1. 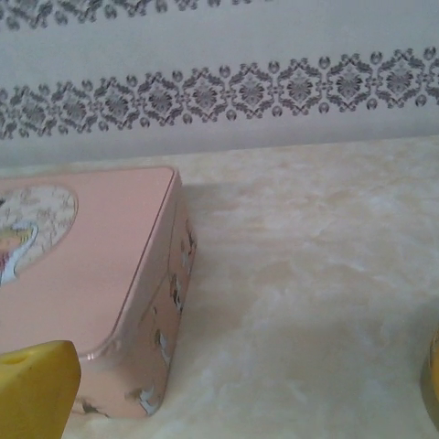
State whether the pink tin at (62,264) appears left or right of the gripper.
Left!
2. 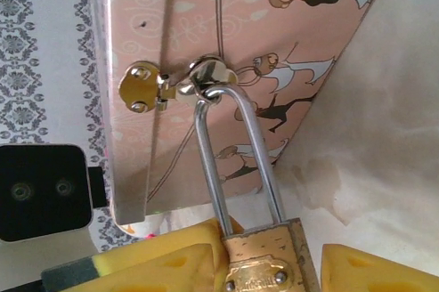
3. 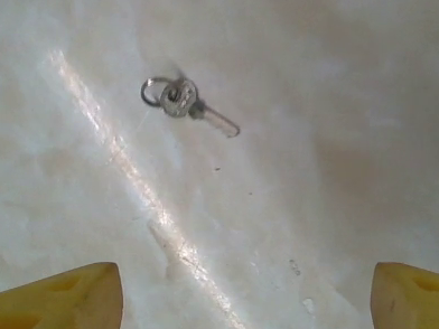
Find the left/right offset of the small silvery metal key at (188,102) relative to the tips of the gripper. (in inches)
Maybe 1.0 inches to the left.
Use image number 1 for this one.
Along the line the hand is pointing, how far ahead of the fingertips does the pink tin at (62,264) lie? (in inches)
About 5.0 inches, forward only.
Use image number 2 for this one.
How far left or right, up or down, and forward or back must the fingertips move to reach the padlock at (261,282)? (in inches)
Move 0.1 inches to the left, 0.2 inches down and 0.2 inches back.
